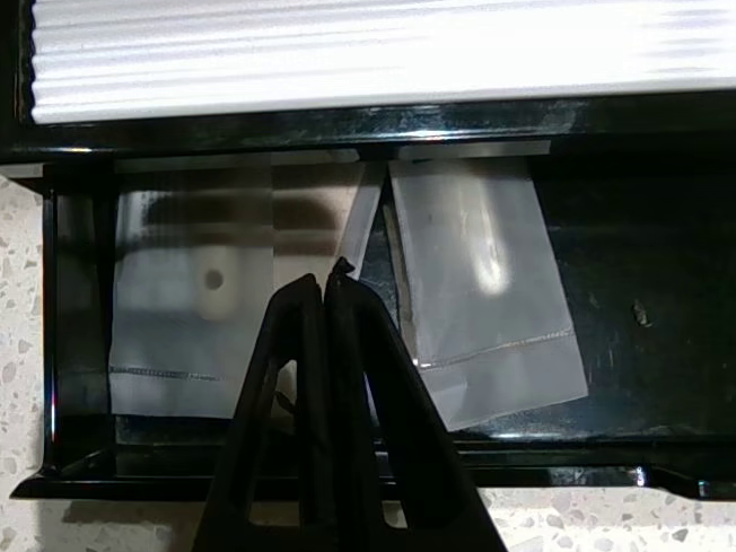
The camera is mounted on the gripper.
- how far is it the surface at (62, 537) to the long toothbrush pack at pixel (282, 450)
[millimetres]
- The camera can't see the long toothbrush pack from here.
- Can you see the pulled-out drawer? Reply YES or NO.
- YES
